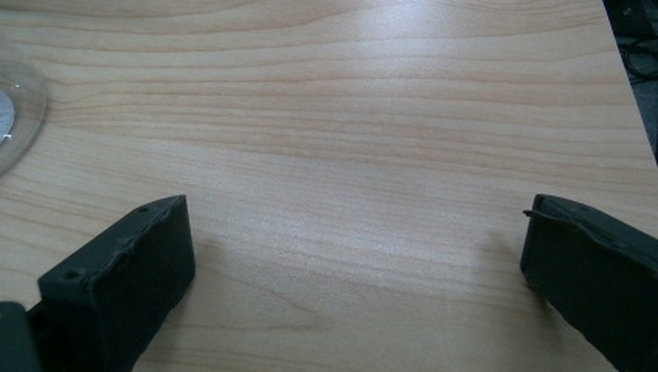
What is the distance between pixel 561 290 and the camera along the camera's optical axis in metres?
0.074

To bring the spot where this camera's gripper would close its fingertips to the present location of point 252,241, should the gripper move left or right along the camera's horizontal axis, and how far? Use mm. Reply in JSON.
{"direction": "left", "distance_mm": 32}

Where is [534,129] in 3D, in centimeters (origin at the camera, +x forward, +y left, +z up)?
(12.0, -7.4, 2.0)

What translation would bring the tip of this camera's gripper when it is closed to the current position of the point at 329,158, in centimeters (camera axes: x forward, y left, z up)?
(0.2, 0.8, 1.6)

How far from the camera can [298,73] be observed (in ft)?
0.435

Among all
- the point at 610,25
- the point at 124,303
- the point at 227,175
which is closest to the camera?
the point at 124,303

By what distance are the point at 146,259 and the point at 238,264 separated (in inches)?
1.36

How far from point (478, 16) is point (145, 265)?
159 mm

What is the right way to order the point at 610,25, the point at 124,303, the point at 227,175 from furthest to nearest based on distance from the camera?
1. the point at 610,25
2. the point at 227,175
3. the point at 124,303

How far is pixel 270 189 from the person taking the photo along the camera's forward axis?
10.9 centimetres

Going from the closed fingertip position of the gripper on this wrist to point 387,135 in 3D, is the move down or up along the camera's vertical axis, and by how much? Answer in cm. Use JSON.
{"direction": "up", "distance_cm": 2.4}

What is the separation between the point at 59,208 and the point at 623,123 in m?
0.195

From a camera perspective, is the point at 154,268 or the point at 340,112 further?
the point at 340,112

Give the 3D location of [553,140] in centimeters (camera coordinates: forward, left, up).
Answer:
(11.8, -7.9, 1.6)

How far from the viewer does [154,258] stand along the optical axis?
0.227 feet

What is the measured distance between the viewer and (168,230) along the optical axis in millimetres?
74

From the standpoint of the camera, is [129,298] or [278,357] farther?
[278,357]

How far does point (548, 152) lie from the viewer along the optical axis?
11.5 cm

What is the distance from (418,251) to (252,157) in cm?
6.2

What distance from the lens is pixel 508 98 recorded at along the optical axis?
0.126m

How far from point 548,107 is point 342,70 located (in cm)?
7.8

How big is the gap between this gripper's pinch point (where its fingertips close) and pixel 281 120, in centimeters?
4.1

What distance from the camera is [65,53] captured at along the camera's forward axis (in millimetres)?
139

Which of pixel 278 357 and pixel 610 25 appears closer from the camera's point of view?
pixel 278 357

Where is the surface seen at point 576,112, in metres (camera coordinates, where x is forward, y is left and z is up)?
(0.123, -0.091, 0.027)

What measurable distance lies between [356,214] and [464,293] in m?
0.038

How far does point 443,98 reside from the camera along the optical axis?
126 mm
